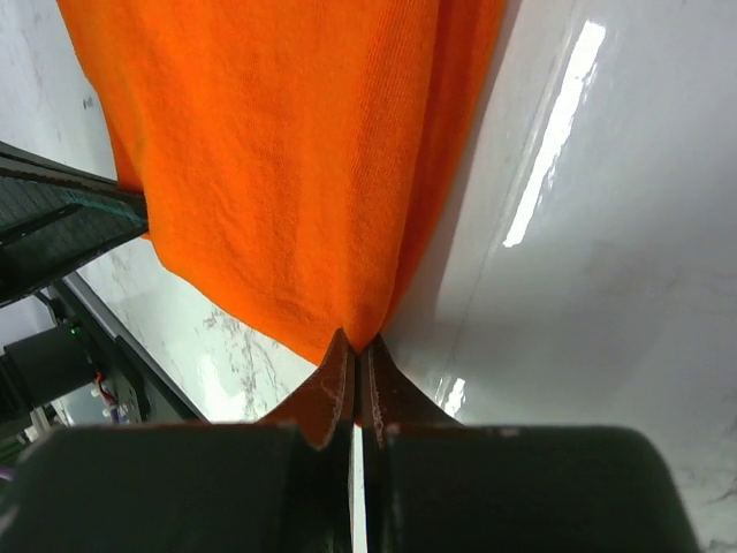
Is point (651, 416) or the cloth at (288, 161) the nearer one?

Point (651, 416)

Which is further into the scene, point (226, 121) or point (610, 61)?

Point (226, 121)

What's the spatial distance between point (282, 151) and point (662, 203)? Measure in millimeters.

101 mm

